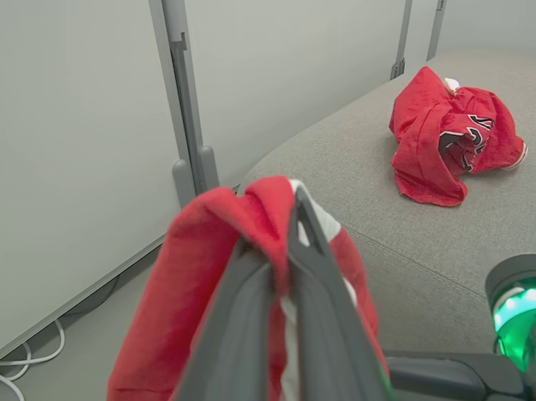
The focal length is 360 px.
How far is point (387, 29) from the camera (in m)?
1.383
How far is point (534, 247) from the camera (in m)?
0.401
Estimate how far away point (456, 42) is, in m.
1.411
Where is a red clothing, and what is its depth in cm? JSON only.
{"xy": [452, 128], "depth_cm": 43.8}
